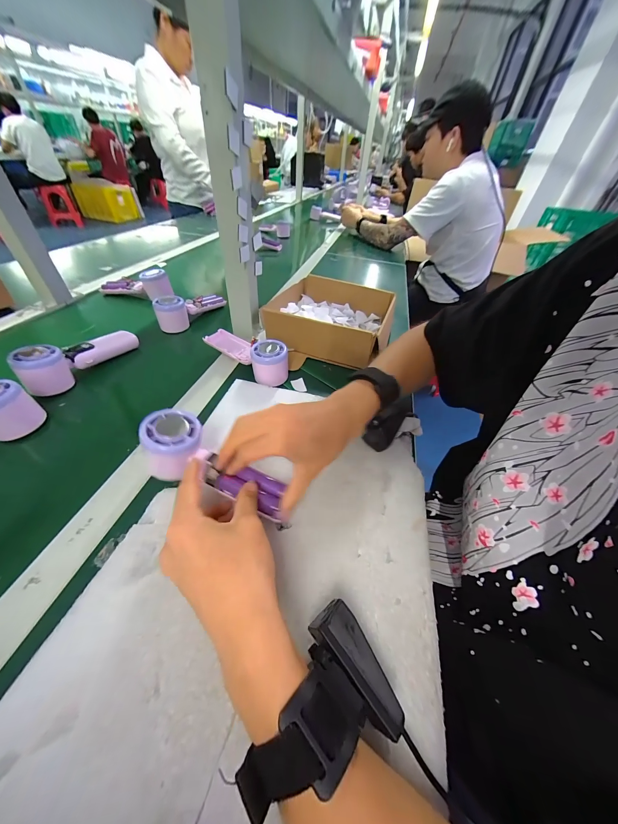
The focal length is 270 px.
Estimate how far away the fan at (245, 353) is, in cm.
44.3
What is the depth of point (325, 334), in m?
0.495
